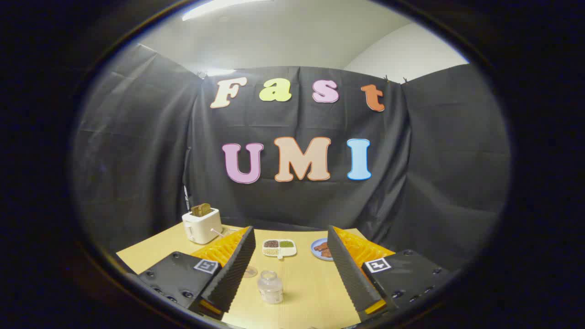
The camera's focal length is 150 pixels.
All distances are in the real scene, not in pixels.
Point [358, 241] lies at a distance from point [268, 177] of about 89.7 cm.
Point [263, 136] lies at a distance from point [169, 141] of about 76.8 cm.
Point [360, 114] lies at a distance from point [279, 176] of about 74.8 cm.
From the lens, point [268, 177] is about 97.2 cm away.
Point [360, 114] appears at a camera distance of 91.6 cm.
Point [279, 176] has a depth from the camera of 96.2 cm.
